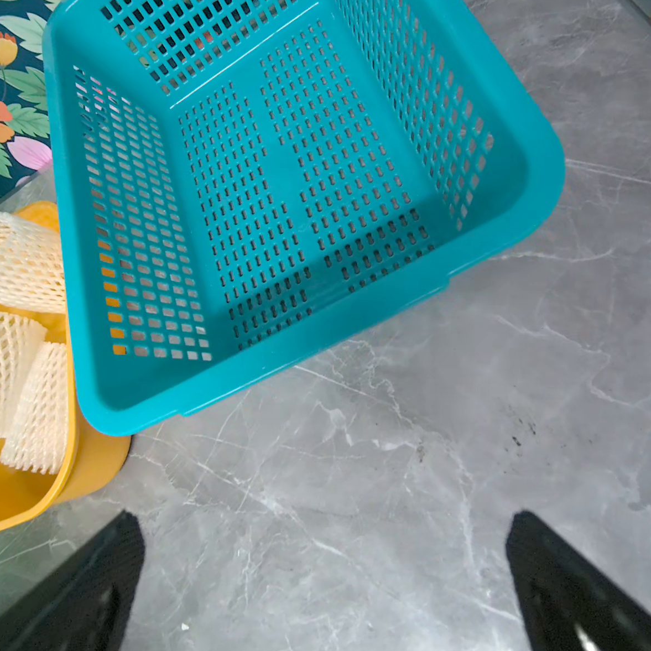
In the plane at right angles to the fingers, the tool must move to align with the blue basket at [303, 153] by 1 cm to the left and 7 cm up.
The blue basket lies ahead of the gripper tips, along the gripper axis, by 28 cm.
